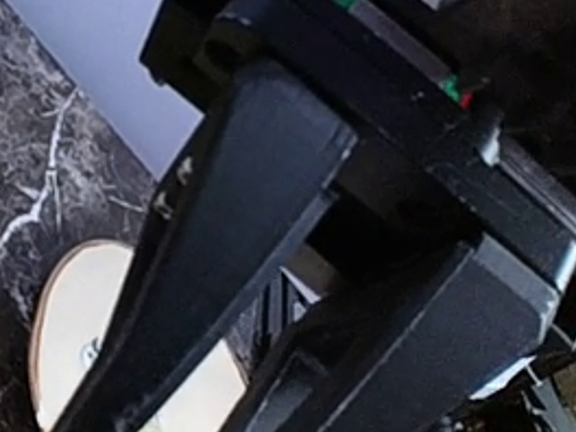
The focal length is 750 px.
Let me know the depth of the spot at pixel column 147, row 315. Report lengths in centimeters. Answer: 10.4
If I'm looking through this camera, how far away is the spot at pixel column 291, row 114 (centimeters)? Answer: 10.7
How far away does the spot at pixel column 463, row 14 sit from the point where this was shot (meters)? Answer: 0.073
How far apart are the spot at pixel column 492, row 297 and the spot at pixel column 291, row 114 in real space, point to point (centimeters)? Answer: 4.1
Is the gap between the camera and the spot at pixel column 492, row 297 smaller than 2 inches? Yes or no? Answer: no
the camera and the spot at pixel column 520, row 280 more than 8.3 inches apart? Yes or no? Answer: no
